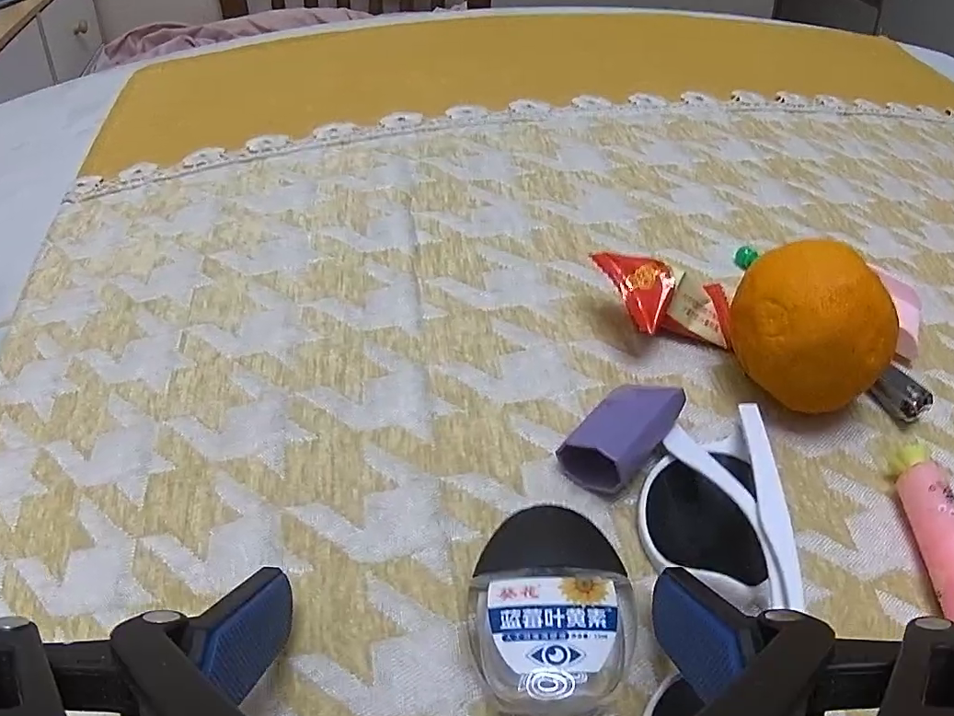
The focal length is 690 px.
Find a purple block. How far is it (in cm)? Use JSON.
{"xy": [614, 442], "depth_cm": 17.8}
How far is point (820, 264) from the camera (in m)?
0.178
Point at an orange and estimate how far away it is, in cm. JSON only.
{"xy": [813, 321], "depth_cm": 17.4}
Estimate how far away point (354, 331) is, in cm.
23.0
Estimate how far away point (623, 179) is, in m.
0.297
